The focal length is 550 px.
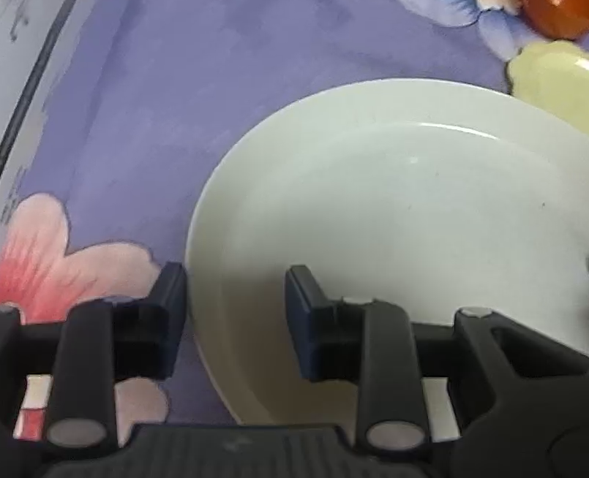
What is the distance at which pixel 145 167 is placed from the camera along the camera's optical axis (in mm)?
256

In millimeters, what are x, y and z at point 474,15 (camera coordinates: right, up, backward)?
(122, 141, -321)

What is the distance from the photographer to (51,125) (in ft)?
0.870

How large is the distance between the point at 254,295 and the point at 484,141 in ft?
0.386

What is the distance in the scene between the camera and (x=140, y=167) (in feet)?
0.841

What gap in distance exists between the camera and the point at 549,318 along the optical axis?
184 millimetres

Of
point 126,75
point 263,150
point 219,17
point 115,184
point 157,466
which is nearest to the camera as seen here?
point 157,466

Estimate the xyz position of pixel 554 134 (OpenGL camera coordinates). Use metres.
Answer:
(0.113, 0.041, -0.212)

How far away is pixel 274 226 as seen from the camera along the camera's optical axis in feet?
0.624

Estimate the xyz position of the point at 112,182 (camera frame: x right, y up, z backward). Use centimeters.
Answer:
(-8.8, 2.6, -25.2)

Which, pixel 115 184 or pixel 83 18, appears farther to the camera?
pixel 83 18

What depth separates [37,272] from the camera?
0.231 metres

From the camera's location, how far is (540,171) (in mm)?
212

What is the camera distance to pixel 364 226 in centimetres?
19.7

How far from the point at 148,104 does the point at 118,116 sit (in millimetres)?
17

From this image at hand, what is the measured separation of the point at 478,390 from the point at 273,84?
0.755 ft

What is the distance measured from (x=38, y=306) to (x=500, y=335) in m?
0.200

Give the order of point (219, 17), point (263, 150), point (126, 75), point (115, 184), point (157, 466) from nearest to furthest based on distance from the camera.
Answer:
point (157, 466), point (263, 150), point (115, 184), point (126, 75), point (219, 17)

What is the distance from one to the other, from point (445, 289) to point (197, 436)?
14.1 cm

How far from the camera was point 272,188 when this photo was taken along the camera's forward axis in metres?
0.195

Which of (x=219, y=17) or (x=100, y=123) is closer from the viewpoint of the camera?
(x=100, y=123)

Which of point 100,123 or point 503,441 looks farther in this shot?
point 100,123

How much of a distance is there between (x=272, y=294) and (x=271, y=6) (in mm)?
204
